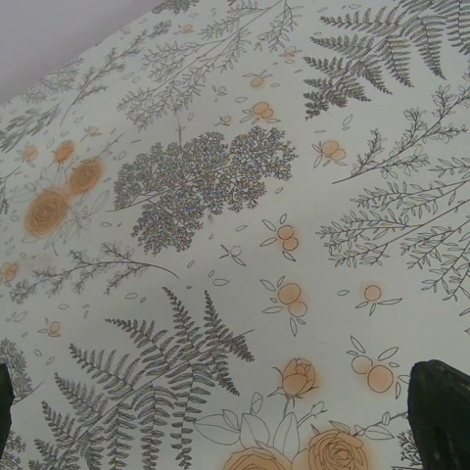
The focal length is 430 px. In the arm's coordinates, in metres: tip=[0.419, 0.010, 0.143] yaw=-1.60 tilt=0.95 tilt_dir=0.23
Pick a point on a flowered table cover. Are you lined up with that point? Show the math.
Flowered table cover: pixel (276, 208)
Going straight down, the gripper lands at: (301, 418)
Gap right in the picture ≈ -0.001 m
Gap up in the picture ≈ 0.117 m
Picture right, in the arm's axes = (cos(yaw), sin(yaw)) = (cos(-1.60), sin(-1.60)) = (-0.029, -1.000)
Picture up, in the arm's axes = (-sin(yaw), cos(yaw)) = (1.000, -0.029)
Move = gap right × picture right + gap up × picture up = -0.001 × (-0.029, -1.000) + 0.117 × (1.000, -0.029) = (0.117, -0.002) m
Target = tip + move = (0.419, 0.010) + (0.117, -0.002) = (0.536, 0.008) m
Distance to move = √(0.117² + (-0.002)²) = 0.117 m
Lined up (within 0.02 m)? 0.117 ≥ 0.02, so no
